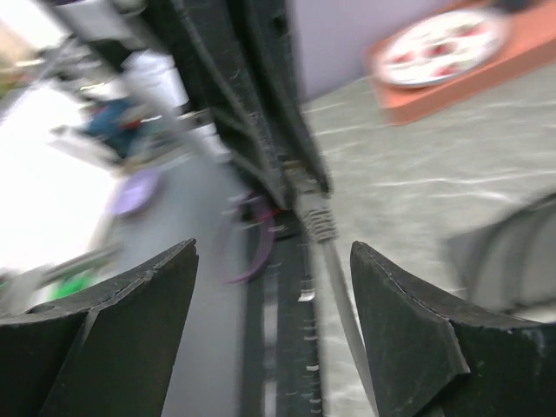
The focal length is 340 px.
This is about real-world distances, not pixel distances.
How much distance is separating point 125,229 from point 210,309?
425 millimetres

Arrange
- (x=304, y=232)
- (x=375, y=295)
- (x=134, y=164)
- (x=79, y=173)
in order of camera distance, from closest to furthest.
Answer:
(x=375, y=295) < (x=304, y=232) < (x=134, y=164) < (x=79, y=173)

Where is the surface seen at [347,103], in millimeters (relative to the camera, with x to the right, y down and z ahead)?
(132, -214, 710)

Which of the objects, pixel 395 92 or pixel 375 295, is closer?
pixel 375 295

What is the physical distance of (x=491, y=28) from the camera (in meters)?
0.573

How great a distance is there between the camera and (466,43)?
1.938 feet

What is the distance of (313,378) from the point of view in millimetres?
432

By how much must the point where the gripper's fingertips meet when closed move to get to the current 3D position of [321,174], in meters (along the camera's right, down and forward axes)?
(0.023, -0.034, 0.010)

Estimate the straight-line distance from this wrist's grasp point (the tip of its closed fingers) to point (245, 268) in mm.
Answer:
454

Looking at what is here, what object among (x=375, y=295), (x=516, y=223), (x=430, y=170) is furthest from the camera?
(x=430, y=170)

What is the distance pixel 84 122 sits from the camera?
1291mm

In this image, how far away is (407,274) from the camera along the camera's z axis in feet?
0.337

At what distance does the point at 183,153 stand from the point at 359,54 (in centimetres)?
52.0

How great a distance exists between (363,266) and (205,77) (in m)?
0.128

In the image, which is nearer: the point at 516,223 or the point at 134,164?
the point at 516,223

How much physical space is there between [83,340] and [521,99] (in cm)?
61.9

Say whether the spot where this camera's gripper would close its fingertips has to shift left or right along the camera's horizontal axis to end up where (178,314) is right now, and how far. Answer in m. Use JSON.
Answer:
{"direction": "left", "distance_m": 0.033}

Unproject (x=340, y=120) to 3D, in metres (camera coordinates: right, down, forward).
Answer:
(0.113, -0.175, 0.691)

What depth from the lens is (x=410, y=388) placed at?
3.10 inches

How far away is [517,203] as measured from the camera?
1.398ft

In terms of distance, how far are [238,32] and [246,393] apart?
0.455m

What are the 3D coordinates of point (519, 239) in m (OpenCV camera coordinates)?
(0.268, 0.037, 0.386)

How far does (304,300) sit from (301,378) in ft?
0.346

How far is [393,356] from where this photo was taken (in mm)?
90

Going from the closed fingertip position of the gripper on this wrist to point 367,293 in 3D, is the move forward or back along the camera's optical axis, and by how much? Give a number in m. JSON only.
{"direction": "back", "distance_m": 0.028}

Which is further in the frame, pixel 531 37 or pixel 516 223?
pixel 531 37

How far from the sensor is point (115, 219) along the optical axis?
891mm
